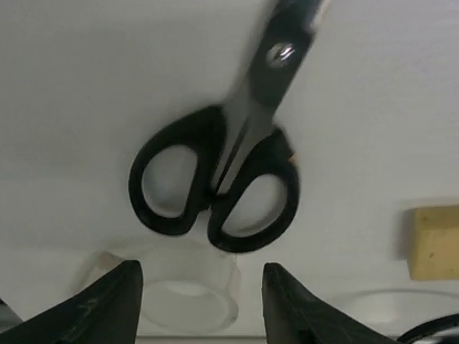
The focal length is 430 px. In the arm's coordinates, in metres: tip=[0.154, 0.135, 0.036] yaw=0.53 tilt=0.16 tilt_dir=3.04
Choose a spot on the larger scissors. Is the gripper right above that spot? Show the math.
Larger scissors: pixel (220, 177)
Where the gripper would land: (211, 212)
Error right in the picture: about 0.002 m
Error up in the picture: about 0.016 m
Picture right, in the arm's axes = (cos(yaw), sin(yaw)) = (cos(0.53), sin(0.53)) = (0.863, 0.506)
Picture up, in the arm's axes = (-sin(yaw), cos(yaw)) = (-0.506, 0.863)
Move = error right * picture right + error up * picture up = 0.002 * (0.863, 0.506) + 0.016 * (-0.506, 0.863) = (-0.006, 0.015) m
New position = tip + move = (0.154, 0.135) + (-0.006, 0.015) = (0.148, 0.150) m
Length of the move = sqrt((-0.006)^2 + 0.015^2) = 0.016 m
Lined up (within 0.02 m)? 0.016 < 0.02, so yes
